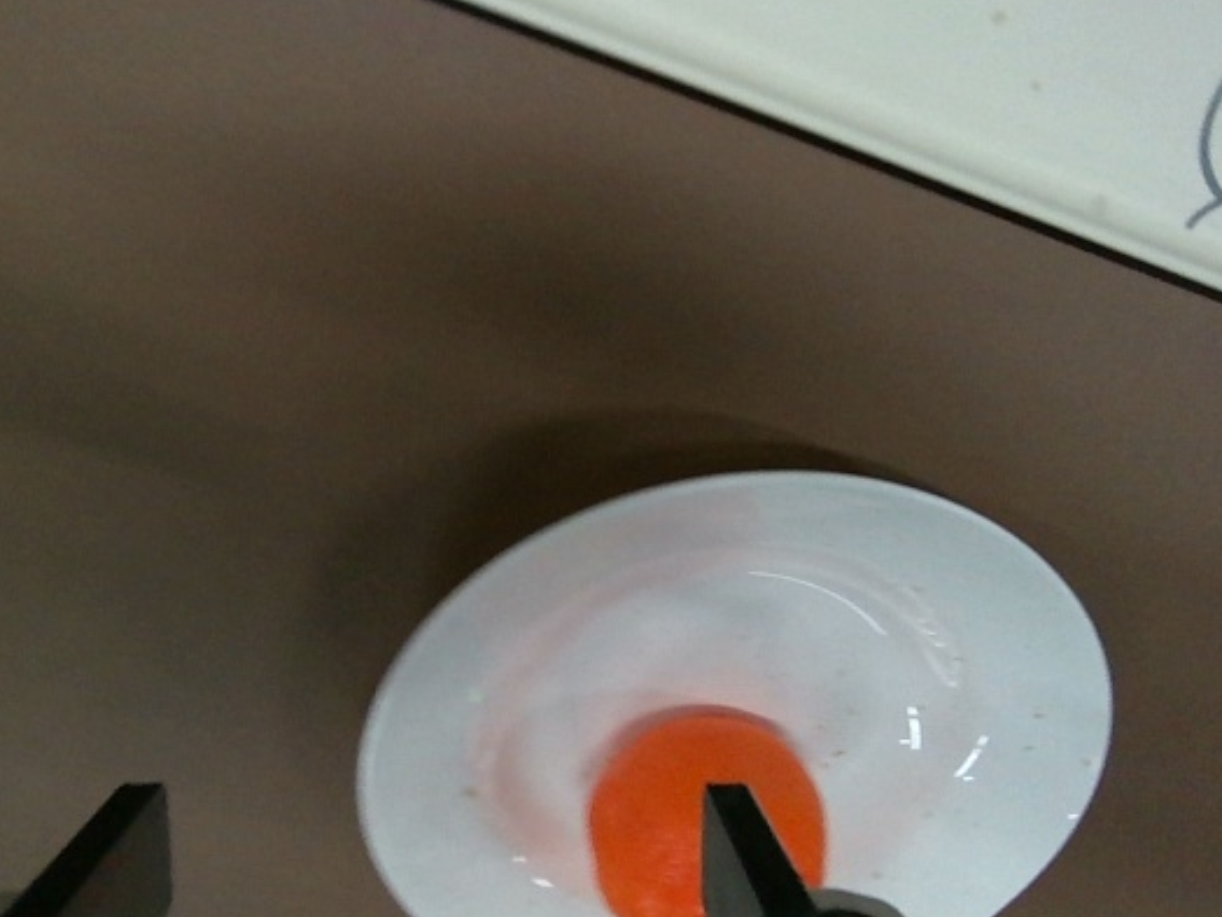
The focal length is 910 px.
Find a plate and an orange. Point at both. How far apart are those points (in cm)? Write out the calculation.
Plate: pixel (954, 591), depth ≈ 25.7 cm
Orange: pixel (663, 824), depth ≈ 27.1 cm
Gap in the image plane ≈ 10.8 cm
Depth gap = 27.1 - 25.7 = 1.4 cm
Total distance = sqrt(gap in the image plane^2 + depth gap^2) = sqrt(10.8^2 + 1.4^2) = 10.9 cm
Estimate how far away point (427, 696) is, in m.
0.270
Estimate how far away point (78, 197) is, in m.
0.222
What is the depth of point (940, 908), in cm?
30.9
